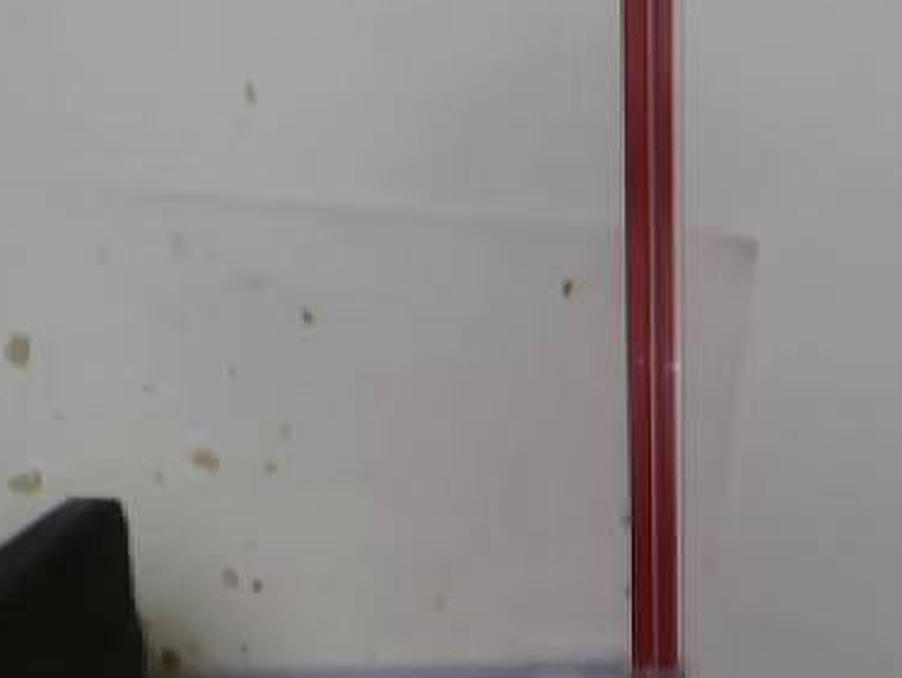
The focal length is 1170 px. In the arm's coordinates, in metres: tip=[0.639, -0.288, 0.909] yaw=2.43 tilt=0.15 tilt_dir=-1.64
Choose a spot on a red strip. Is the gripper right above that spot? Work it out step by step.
Red strip: at (649, 273)
Going straight down, the gripper lands at: (588, 255)
Error right in the image ≈ 0.014 m
Error up in the image ≈ -0.004 m
Image right, in the arm's axes = (cos(yaw), sin(yaw)) = (cos(2.43), sin(2.43)) = (-0.757, 0.653)
Image up, in the arm's axes = (-sin(yaw), cos(yaw)) = (-0.653, -0.757)
Move = error right × image right + error up × image up = 0.014 × (-0.757, 0.653) + (-0.004) × (-0.653, -0.757) = (-0.008, 0.012) m
New position = tip + move = (0.639, -0.288) + (-0.008, 0.012) = (0.631, -0.276) m
Length of the move = √((-0.008)² + 0.012²) = 0.014 m
Lined up (within 0.02 m)? 0.014 < 0.02, so yes
